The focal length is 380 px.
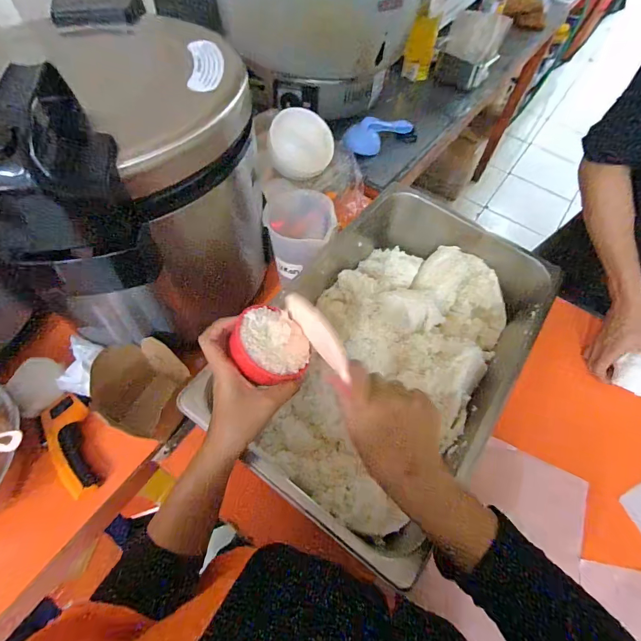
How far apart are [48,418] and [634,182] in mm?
1000

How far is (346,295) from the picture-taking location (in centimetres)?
63.8

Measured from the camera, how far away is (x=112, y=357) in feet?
1.76

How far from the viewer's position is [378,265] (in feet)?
2.27

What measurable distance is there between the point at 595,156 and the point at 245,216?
2.020 ft

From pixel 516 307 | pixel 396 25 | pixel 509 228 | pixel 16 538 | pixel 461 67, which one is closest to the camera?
pixel 16 538

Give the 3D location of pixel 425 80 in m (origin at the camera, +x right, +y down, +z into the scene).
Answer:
(0.319, -0.731, 1.153)

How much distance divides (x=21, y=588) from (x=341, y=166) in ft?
2.66

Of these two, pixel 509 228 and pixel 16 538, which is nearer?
pixel 16 538

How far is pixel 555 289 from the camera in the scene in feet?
1.90

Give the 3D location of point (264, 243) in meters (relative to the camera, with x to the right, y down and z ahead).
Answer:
(-0.094, -0.130, 0.634)

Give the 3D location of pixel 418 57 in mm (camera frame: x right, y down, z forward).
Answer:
(286, -770, 1108)

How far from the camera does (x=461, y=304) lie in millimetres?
663

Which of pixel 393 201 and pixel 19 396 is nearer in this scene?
pixel 19 396

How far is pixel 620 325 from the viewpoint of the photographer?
627 millimetres

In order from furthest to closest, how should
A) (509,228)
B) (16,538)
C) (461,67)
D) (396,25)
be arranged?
(509,228) → (461,67) → (396,25) → (16,538)

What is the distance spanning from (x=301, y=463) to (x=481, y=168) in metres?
2.12

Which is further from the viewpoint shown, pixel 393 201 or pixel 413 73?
pixel 413 73

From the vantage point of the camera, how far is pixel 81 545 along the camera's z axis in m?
0.51

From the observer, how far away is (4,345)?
0.60 meters

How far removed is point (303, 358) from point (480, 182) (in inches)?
83.85

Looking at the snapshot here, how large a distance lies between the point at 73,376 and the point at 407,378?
479mm

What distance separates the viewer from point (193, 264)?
0.55 metres
